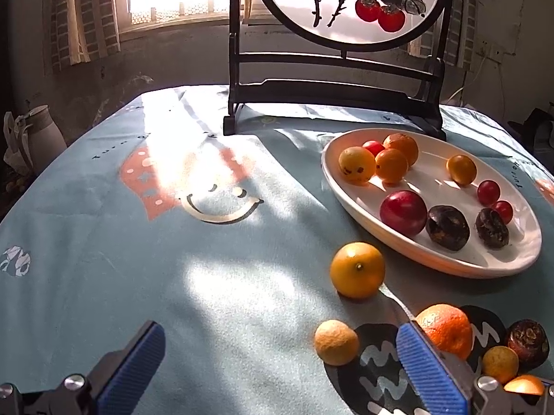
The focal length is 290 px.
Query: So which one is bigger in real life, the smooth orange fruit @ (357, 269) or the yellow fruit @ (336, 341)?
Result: The smooth orange fruit
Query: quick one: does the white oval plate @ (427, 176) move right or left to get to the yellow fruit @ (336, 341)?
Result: Left
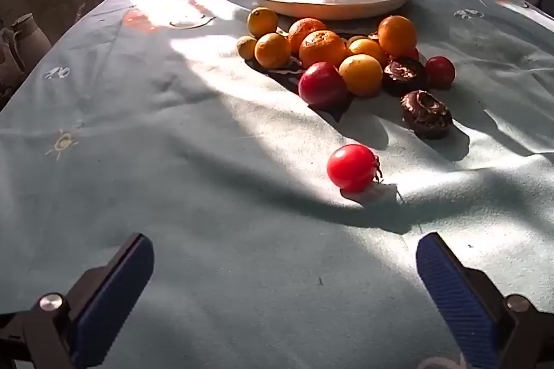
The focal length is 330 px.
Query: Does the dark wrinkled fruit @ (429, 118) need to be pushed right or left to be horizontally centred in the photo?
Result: Left
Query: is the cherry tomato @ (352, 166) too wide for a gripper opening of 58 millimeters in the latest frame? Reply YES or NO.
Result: NO
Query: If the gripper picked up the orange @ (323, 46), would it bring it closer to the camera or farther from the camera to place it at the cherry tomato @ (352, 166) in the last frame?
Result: Closer
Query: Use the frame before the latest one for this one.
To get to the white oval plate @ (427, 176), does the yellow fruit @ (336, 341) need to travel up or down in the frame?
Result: Up
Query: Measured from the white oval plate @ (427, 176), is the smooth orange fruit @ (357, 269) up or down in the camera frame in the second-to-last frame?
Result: Down
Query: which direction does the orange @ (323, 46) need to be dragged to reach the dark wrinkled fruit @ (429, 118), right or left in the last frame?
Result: Right
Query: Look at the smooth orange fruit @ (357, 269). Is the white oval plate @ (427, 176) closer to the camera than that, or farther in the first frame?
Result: Farther
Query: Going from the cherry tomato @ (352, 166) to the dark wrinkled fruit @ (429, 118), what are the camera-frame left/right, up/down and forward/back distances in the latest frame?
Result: Right by 66 millimeters; up by 32 millimeters; forward by 29 millimeters
